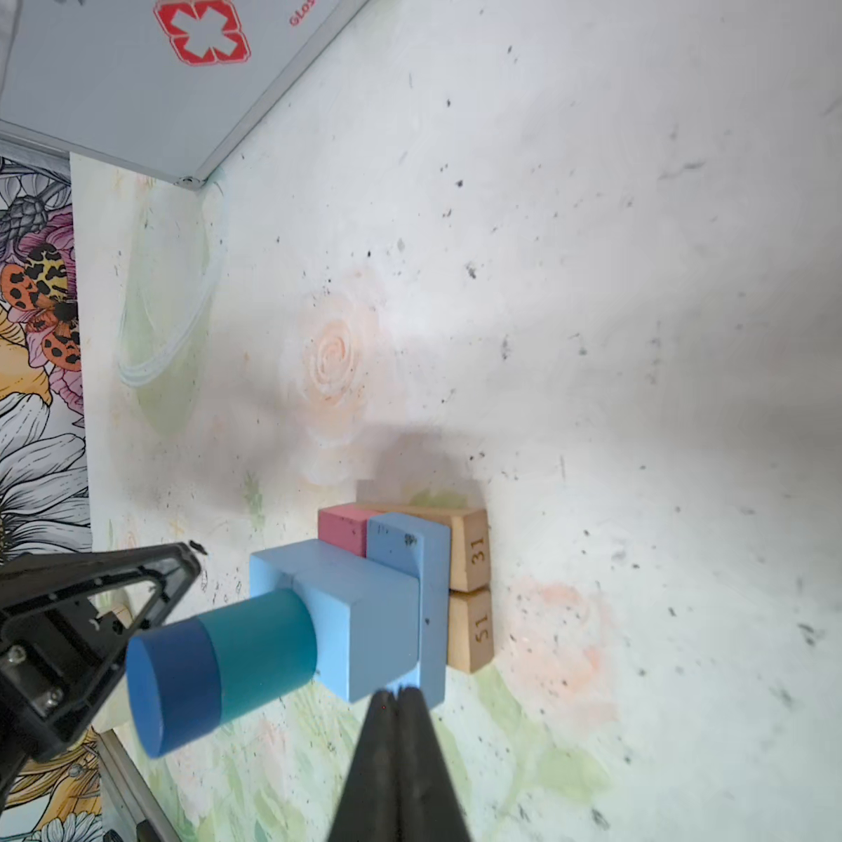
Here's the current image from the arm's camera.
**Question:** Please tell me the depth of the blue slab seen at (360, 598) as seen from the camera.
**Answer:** Its depth is about 13.9 cm.

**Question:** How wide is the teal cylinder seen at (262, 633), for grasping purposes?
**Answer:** 2.9 cm or so.

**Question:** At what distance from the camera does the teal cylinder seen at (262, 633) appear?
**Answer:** That's 13.9 cm.

